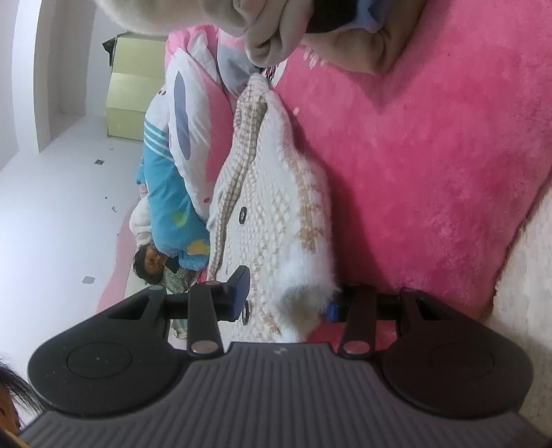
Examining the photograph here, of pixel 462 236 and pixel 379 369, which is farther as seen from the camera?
pixel 462 236

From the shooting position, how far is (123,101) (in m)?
2.14

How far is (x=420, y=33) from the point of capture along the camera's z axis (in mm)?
94

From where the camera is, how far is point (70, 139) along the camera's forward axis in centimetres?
213.3

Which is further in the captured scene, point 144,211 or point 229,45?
point 144,211

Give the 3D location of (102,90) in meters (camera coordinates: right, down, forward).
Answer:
(-2.125, -1.540, 2.254)

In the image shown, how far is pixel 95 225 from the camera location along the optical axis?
1606mm

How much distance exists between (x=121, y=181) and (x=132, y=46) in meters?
1.35

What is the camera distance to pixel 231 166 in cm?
44.3

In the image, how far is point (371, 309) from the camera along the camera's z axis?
0.259 feet

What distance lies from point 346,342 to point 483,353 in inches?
1.55

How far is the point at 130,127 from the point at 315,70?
2833 millimetres

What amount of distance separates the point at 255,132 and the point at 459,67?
34.6 cm

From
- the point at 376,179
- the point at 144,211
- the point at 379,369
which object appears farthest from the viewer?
the point at 144,211

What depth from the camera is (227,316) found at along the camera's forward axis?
9.6 cm

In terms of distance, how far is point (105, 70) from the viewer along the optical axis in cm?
207.1

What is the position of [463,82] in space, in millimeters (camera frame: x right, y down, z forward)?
(75, -56, 75)
